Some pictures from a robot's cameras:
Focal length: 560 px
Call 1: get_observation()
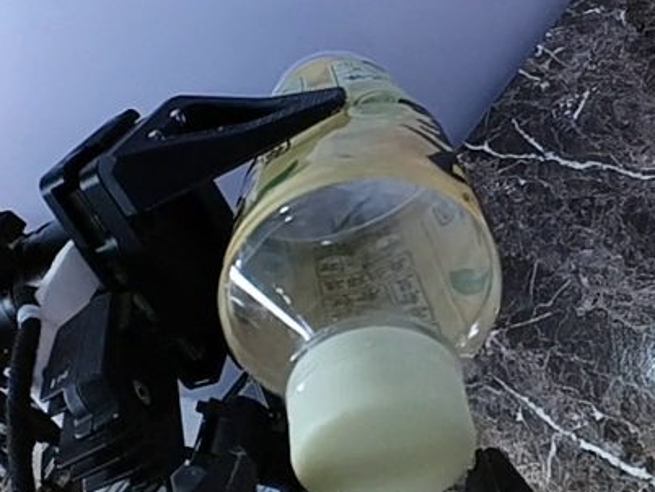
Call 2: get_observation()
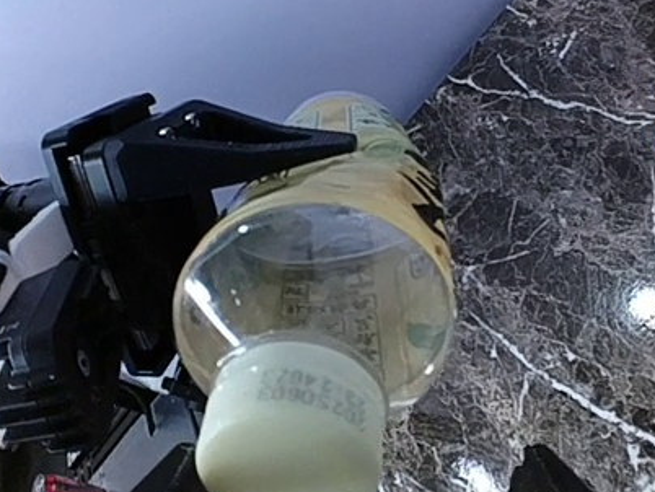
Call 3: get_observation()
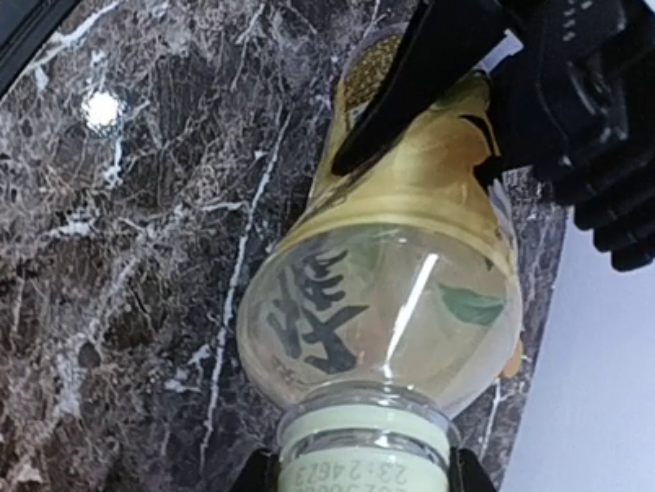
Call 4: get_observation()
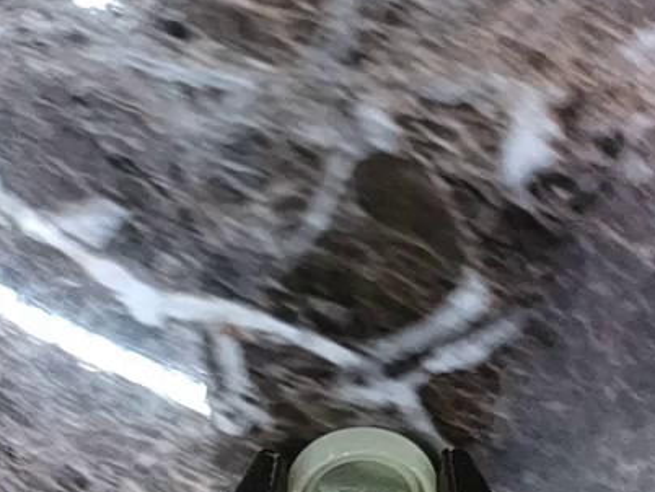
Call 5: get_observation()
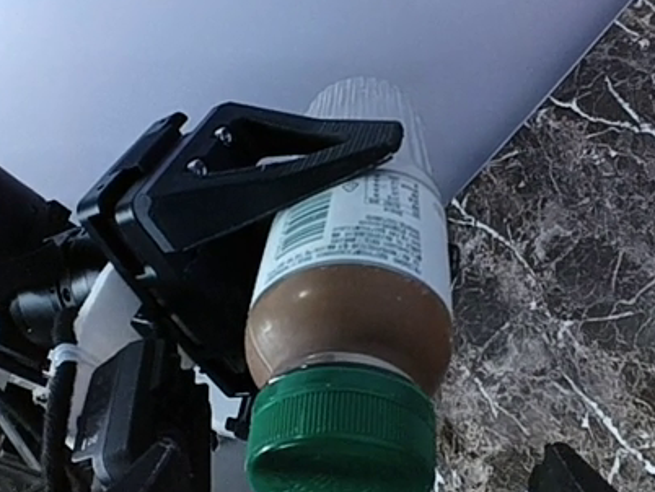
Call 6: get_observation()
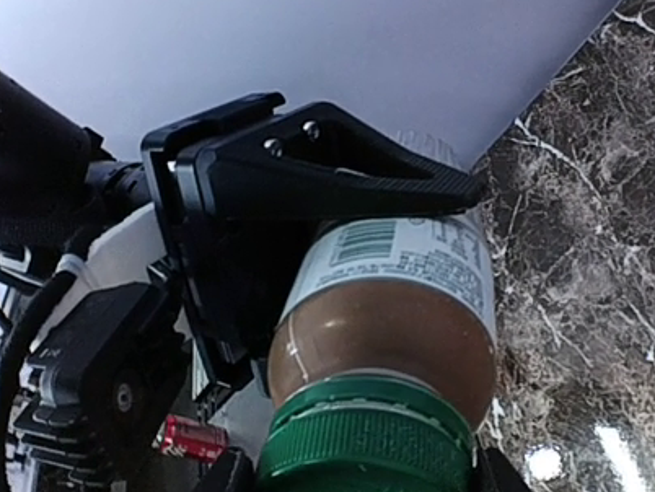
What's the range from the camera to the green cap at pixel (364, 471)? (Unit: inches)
About 3.2 in

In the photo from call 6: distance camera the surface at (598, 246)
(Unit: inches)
About 17.0 in

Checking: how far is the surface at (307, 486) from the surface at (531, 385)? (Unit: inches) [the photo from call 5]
About 15.2 in

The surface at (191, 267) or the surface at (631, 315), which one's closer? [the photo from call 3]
The surface at (191, 267)

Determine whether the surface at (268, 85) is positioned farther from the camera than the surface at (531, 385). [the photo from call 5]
Yes

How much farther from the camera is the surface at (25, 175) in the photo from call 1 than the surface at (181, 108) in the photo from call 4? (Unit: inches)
18.4 in

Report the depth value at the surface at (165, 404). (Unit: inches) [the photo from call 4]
About 3.9 in

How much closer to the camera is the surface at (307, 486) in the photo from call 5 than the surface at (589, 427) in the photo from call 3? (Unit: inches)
22.1 in

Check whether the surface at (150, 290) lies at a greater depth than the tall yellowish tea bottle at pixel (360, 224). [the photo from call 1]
Yes

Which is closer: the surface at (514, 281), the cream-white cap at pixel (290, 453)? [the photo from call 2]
The cream-white cap at pixel (290, 453)

